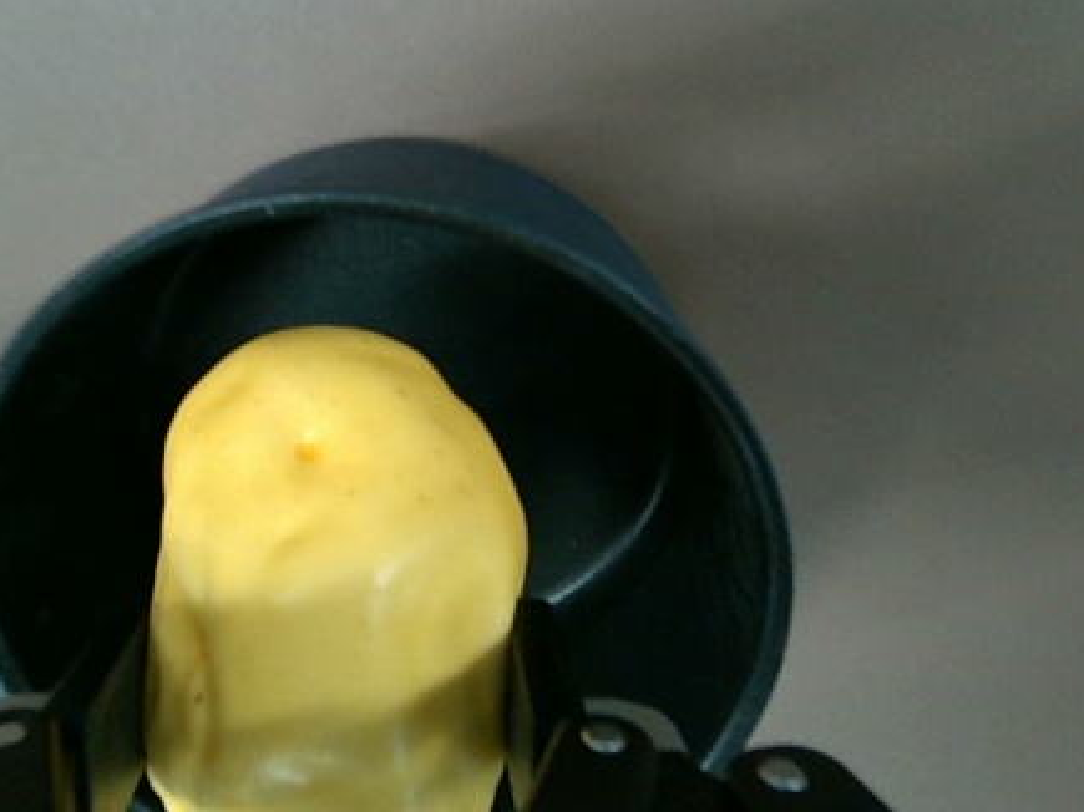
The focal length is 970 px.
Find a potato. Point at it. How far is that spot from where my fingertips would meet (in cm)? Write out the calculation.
Where the fingertips would meet: at (336, 648), depth ~ 16.4 cm
Potato: at (322, 616), depth ~ 13.2 cm
Forward = object depth - fingertip depth = 13.2 - 16.4 = -3.2 cm
Right of the fingertips ~ 0.0 cm
Down from the fingertips ~ -1.6 cm
Total distance = sqrt(forward**2 + right**2 + down**2) = sqrt((-3.2)**2 + 0.0**2 + (-1.6)**2) = 3.6 cm
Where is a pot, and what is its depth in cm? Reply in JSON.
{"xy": [644, 417], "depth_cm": 26.6}
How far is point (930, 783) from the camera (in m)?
0.30
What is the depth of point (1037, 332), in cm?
24.8
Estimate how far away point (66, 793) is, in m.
0.11
